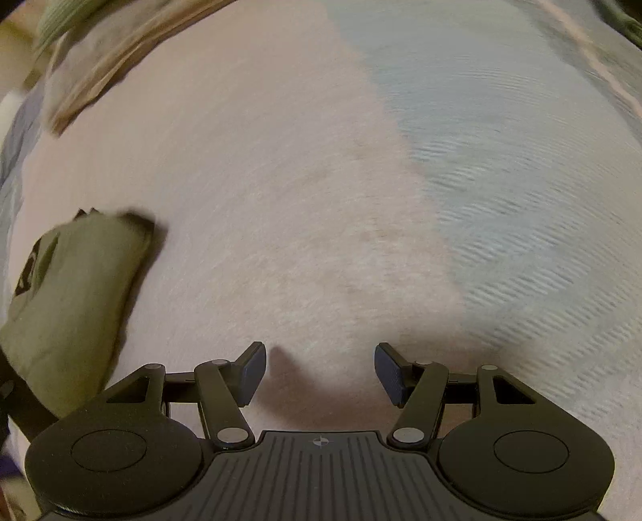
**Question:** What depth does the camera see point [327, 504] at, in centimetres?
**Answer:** ~3.8 centimetres.

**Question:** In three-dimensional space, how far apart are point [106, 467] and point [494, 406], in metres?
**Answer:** ~0.089 metres.

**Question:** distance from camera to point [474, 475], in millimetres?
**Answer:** ~41 millimetres.

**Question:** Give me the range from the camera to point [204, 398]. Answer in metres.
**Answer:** ~0.070 metres.

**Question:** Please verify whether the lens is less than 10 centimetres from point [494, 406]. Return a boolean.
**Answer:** True

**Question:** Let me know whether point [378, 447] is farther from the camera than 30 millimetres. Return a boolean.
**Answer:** True

